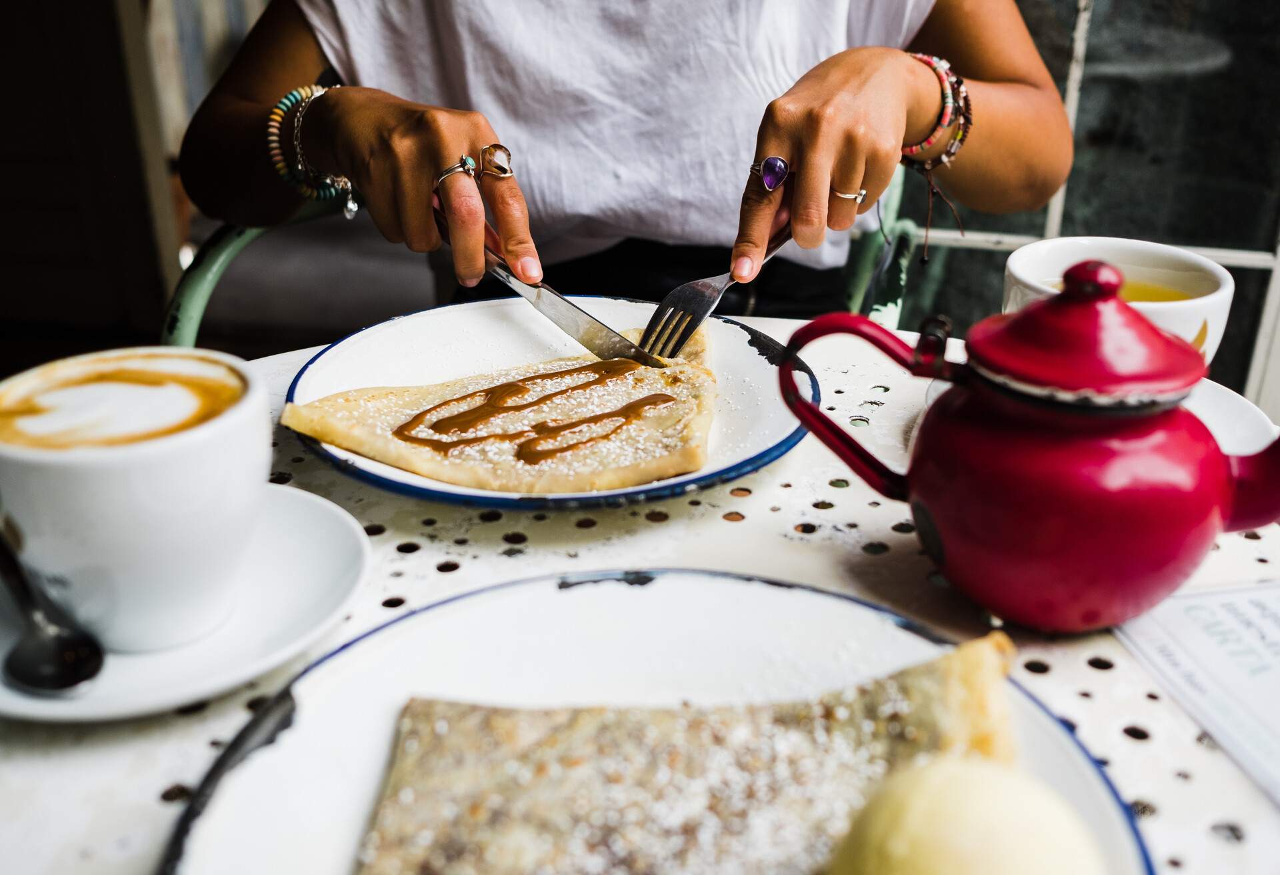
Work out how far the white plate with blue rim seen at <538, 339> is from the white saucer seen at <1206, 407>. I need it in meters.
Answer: 0.338 m.
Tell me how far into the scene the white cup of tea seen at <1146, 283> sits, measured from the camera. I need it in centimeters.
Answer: 57.3 cm.
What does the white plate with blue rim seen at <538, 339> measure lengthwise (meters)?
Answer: 0.265 m.
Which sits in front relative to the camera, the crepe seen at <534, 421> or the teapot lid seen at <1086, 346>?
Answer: The teapot lid.
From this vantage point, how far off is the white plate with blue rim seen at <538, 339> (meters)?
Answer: 0.707 m.
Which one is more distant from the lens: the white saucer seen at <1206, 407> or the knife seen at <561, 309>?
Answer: The knife.
